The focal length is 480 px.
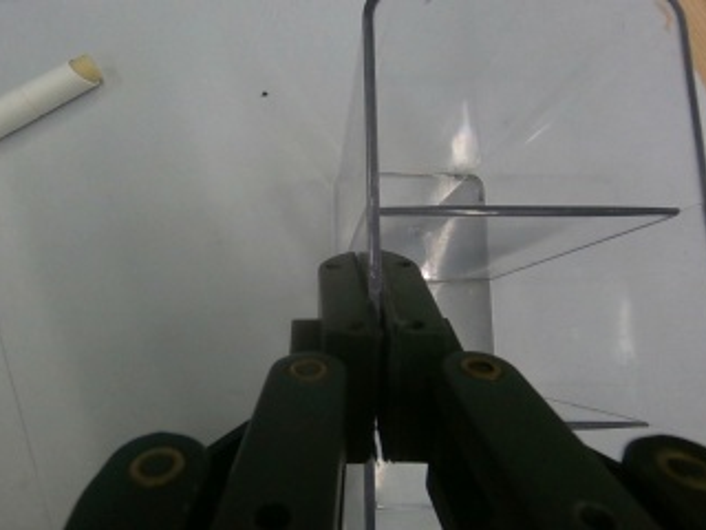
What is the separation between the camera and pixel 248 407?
17.3 centimetres

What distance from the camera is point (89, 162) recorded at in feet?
0.592

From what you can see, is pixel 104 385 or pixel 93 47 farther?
pixel 93 47

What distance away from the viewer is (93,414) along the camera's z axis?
0.547 feet

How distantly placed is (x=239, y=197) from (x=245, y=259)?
0.97 inches

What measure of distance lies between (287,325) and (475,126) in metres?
0.110

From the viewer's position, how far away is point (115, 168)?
181mm

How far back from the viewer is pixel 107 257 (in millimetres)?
176

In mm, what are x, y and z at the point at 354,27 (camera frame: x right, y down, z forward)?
(0, -100, 202)

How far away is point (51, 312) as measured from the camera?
17.0 centimetres

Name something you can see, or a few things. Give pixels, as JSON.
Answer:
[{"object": "clear plastic organizer", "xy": [526, 208]}]

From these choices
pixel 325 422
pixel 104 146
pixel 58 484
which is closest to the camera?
pixel 325 422

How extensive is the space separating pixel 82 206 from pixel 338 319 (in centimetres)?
14.3

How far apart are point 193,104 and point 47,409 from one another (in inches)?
5.02

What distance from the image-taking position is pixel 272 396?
66 mm

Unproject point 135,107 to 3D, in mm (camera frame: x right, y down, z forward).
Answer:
(-87, -63, 186)

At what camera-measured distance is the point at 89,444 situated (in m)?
0.165

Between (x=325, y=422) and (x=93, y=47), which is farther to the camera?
(x=93, y=47)
